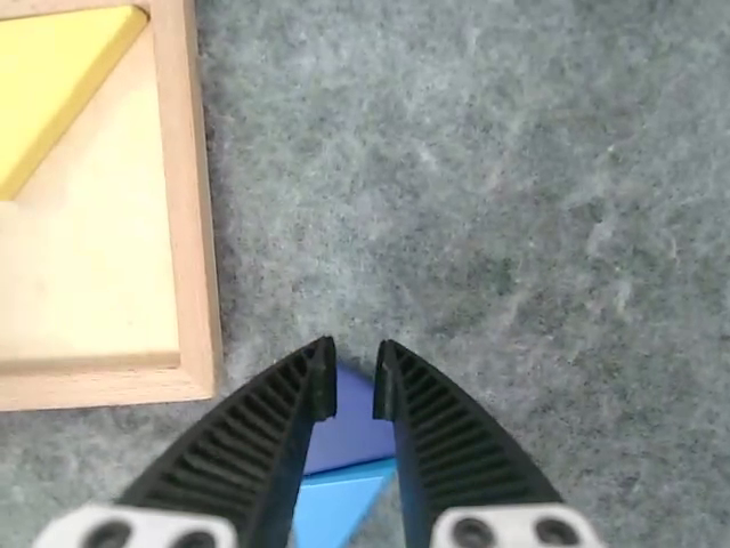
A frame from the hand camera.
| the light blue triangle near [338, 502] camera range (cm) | 15.5 |
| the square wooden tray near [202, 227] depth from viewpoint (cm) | 14.8 |
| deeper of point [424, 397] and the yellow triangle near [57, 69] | yellow triangle near [57, 69] |
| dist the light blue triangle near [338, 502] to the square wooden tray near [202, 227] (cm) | 9.0 |
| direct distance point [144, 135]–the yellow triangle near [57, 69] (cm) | 2.9 |
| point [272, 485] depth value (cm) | 8.6 |
